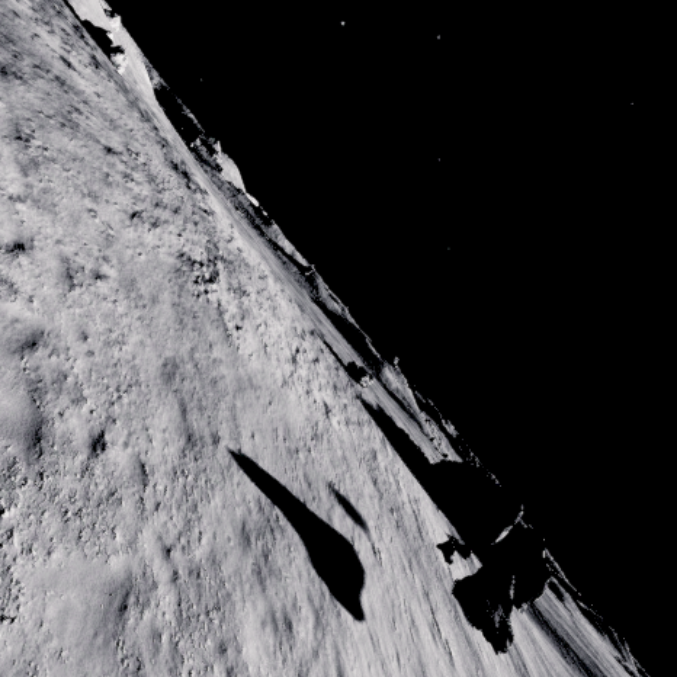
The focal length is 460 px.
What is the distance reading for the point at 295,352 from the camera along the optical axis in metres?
24.8

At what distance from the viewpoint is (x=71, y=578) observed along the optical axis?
20.4 feet

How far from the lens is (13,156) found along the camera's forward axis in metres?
10.2

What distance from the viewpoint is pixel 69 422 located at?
25.0ft

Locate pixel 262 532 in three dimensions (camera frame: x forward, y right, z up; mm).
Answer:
(11354, -1719, -4393)

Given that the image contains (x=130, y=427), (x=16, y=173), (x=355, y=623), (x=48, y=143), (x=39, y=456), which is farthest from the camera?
(x=355, y=623)

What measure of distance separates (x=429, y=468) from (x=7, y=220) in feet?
163

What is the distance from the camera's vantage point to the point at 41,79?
13.9m

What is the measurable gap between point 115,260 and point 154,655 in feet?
29.0

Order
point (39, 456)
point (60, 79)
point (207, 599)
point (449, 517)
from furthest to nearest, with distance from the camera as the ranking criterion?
point (449, 517) > point (60, 79) > point (207, 599) > point (39, 456)

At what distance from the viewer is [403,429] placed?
178ft

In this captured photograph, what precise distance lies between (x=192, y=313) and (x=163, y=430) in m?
5.63

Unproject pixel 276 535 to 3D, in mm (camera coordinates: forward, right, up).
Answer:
(11912, -1454, -4688)

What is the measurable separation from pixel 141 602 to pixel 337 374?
26473 millimetres

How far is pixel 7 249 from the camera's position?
8.48 meters

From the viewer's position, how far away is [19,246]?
8.83m

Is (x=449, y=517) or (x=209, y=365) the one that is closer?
(x=209, y=365)

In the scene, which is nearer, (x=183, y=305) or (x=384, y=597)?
(x=183, y=305)

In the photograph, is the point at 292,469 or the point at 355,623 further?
the point at 292,469

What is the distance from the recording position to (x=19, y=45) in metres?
13.9

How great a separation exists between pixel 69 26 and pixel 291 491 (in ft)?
81.9

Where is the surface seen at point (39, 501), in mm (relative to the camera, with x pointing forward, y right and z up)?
(6410, -3753, -2016)

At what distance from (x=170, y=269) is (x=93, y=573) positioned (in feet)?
33.8
